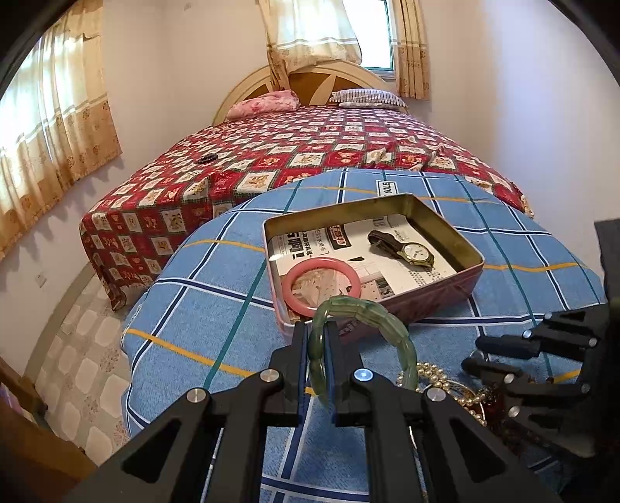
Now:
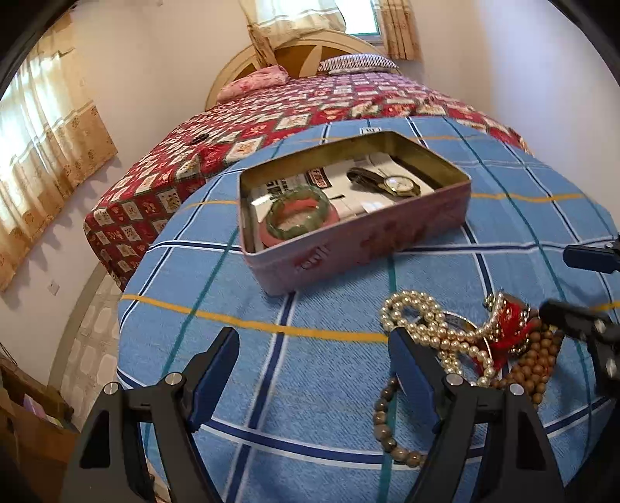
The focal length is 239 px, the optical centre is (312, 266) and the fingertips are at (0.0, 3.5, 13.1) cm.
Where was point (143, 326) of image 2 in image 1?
[161, 372]
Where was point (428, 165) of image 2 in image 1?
[442, 233]
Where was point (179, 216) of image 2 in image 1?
[192, 250]
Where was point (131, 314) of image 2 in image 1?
[146, 355]
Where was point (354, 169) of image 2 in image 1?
[375, 233]
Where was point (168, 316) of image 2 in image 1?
[188, 364]
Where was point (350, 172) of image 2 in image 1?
[372, 235]
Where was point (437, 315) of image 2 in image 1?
[444, 384]
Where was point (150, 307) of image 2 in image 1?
[166, 351]
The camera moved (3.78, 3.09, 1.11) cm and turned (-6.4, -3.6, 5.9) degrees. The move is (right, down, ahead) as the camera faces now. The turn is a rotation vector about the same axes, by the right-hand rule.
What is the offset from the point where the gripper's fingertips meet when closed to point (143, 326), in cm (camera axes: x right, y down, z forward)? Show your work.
Same point in image 1: (161, 372)
Lens distortion: too large to triangulate
Estimated depth: about 16.7 cm
Right of the camera: about -14.8 cm
Down from the camera: about 5.3 cm
Offset = (right, down, depth) - fingertips = (-14.8, 5.3, 16.7) - (0.0, 3.5, 13.1) = (-14.8, 1.8, 3.6) cm
Between the fingers? no
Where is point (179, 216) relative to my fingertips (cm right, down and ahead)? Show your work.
Same point in image 1: (192, 250)
Lens distortion: too large to triangulate
Estimated depth: about 29.4 cm
Right of the camera: about -18.7 cm
Down from the camera: about -7.1 cm
Offset = (right, down, depth) - fingertips = (-18.7, -7.1, 29.4) - (0.0, 3.5, 13.1) = (-18.7, -10.6, 16.3) cm
Between the fingers? no
